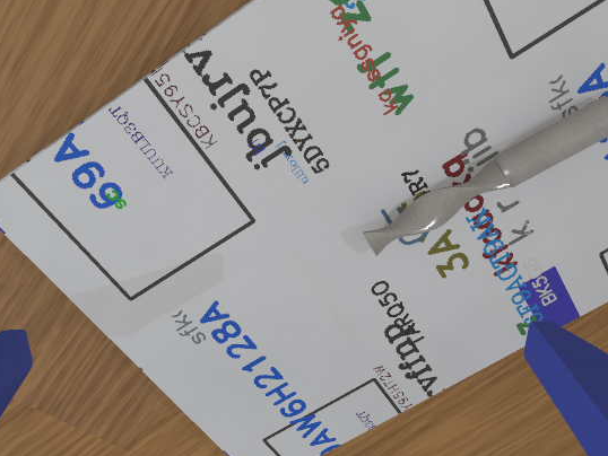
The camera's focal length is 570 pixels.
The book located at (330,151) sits 18.0 centimeters from the camera.
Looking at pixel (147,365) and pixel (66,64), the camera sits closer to pixel (66,64).
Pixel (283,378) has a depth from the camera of 21.5 centimeters.
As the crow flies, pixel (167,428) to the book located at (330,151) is 14.0 centimeters.
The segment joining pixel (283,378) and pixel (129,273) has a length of 7.0 centimeters.
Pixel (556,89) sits 17.8 centimeters from the camera.
